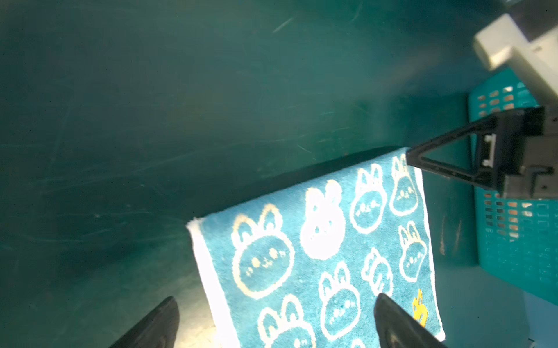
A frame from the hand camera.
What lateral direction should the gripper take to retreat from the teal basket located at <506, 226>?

Left

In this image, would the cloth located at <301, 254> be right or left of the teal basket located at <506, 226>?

Left

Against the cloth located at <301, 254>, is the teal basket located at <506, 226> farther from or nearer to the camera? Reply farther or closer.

Farther

